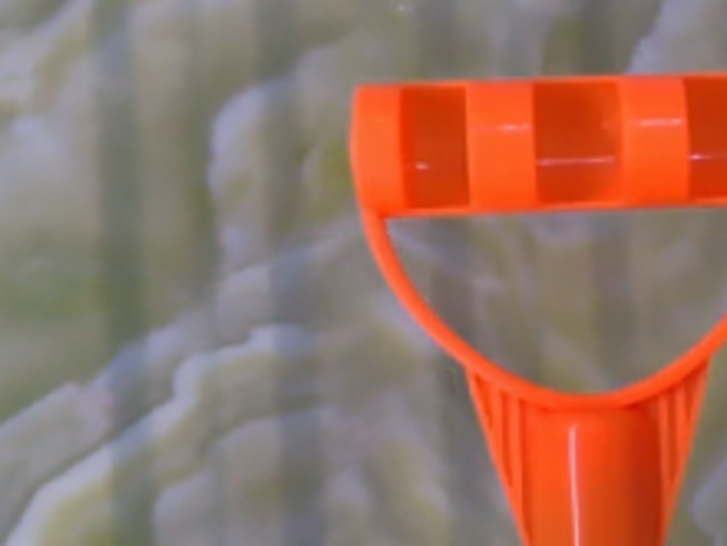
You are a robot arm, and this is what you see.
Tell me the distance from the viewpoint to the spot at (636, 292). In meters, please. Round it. 0.37 m
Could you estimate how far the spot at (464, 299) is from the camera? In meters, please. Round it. 0.38 m
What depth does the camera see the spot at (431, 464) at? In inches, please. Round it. 15 in
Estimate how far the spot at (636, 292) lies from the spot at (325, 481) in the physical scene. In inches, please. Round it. 4 in
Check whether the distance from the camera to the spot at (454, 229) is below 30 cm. nope
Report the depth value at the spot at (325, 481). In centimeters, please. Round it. 37 cm
